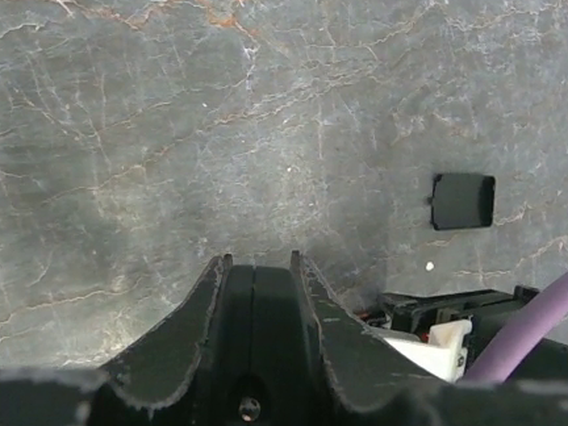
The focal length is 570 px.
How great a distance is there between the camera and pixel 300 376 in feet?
0.299

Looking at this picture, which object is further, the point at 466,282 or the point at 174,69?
the point at 466,282

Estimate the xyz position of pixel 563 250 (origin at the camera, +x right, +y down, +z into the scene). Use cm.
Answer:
(23.6, 3.1, 48.5)

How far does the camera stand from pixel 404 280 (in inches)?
15.11

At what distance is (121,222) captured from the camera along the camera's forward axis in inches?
10.78

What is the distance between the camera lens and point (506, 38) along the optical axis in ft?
1.362

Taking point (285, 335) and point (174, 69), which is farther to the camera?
point (174, 69)

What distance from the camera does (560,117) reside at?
1.519ft

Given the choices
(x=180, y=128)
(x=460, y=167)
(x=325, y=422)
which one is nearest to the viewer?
(x=325, y=422)

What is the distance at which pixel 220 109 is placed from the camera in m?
0.295

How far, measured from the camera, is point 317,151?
13.08 inches

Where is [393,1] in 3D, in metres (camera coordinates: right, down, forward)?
(0.069, -0.132, 0.352)

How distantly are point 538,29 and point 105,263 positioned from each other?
0.365 metres

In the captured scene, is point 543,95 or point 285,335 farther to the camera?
point 543,95

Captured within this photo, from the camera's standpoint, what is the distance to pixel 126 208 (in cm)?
27.4

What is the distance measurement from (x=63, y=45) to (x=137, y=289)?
121mm

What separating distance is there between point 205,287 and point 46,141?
0.547 ft

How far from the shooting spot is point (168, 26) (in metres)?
0.275

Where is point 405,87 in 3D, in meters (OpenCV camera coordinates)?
(0.078, -0.081, 0.365)

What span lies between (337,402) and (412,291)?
33.9 centimetres

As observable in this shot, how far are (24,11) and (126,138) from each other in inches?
2.78

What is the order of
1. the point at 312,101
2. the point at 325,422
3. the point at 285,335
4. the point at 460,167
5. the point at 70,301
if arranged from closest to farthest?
the point at 325,422
the point at 285,335
the point at 70,301
the point at 312,101
the point at 460,167

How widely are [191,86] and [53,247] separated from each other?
0.339 feet
